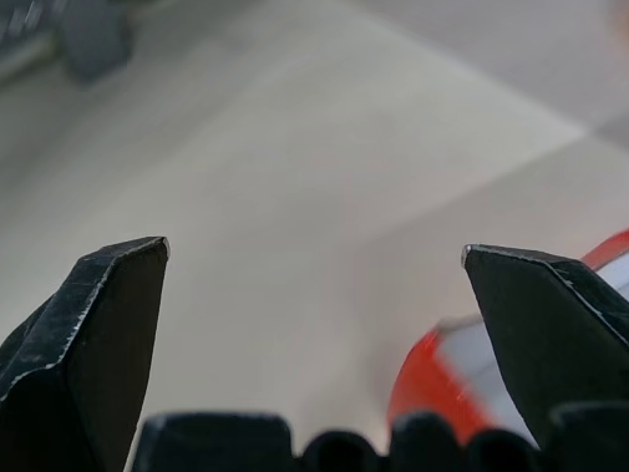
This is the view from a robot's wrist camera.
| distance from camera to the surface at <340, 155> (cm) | 24.6 |
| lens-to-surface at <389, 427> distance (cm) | 16.0 |
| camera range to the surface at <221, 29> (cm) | 31.6 |
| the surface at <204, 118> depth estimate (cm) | 26.5 |
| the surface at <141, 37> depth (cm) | 31.0 |
